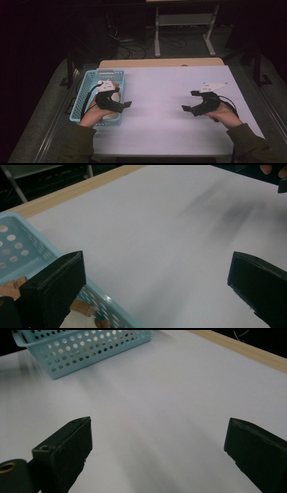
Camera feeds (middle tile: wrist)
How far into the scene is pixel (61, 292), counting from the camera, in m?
0.063

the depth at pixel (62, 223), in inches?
11.8

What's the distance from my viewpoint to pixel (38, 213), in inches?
13.6

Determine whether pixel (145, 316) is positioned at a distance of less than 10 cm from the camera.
No.

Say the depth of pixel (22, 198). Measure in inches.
51.9

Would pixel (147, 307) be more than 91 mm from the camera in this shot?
Yes.

